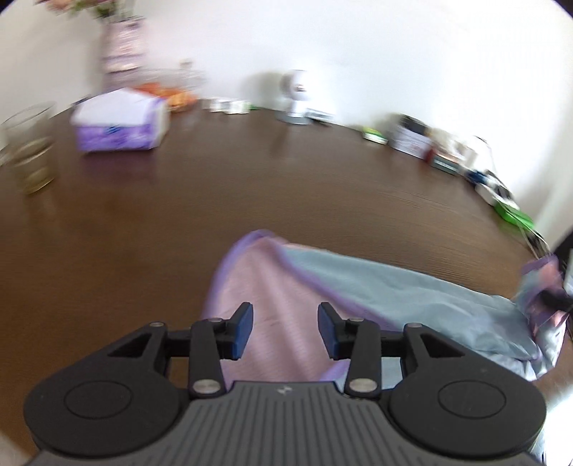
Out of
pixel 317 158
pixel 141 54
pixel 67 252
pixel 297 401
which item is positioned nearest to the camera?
pixel 297 401

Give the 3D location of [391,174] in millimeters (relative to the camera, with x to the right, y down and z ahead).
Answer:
(214, -138, 502)

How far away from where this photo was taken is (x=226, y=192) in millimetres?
326

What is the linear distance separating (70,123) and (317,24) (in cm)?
66.1

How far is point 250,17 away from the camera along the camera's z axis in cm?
51.5

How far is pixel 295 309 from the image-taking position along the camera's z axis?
219mm

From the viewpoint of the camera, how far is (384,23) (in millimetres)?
492

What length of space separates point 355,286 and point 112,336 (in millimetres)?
218

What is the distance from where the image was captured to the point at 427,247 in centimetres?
33.4

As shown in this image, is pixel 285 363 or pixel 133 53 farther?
pixel 133 53

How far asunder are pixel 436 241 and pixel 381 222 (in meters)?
0.10

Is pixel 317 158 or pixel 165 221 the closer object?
pixel 165 221

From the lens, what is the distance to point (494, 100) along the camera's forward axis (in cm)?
56.1

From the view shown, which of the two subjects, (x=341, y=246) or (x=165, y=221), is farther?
(x=341, y=246)

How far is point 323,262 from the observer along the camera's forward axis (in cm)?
26.2

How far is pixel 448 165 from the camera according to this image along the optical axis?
62.7 cm

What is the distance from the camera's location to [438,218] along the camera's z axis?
41.0cm

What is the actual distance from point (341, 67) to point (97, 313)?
0.74 m

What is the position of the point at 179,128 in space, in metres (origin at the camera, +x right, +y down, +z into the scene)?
(-0.208, -0.222, 0.459)

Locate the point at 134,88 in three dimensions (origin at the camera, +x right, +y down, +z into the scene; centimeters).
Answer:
(-37.6, -38.0, 50.2)

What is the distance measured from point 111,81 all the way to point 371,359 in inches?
31.43

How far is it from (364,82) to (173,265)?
2.226 ft

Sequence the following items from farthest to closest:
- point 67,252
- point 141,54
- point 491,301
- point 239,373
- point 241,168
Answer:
point 141,54 → point 241,168 → point 491,301 → point 67,252 → point 239,373
